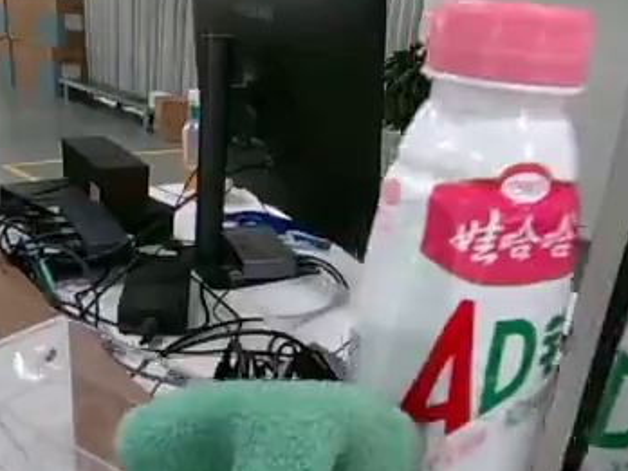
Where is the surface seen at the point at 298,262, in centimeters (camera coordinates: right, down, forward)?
(-2.4, 4.3, 106.4)

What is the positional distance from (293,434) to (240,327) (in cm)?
73.5

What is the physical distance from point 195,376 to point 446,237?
0.60m

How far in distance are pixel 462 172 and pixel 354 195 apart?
70.2 centimetres

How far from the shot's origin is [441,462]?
18.7cm

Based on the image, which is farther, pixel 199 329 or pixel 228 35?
pixel 228 35

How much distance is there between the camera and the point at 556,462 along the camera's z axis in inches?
11.04

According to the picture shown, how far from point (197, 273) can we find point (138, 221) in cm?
15.2

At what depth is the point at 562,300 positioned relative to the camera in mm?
183

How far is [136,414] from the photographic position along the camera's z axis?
146 mm

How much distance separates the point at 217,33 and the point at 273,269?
0.36 metres

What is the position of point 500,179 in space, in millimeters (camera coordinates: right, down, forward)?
(45, -13, 171)

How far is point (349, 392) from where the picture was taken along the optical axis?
153 millimetres

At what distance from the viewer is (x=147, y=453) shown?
14.2 cm

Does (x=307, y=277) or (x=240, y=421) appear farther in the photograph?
(x=307, y=277)

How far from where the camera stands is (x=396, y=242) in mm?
183

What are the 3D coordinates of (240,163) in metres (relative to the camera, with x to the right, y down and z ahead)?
(-0.114, -0.110, 1.099)

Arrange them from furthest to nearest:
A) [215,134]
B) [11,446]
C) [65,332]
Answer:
[215,134] > [65,332] > [11,446]

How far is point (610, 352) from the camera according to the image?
0.27 metres

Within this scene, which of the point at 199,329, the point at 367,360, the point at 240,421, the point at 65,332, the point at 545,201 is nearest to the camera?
the point at 240,421

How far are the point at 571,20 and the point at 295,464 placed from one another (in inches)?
4.74

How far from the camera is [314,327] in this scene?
88.7 cm
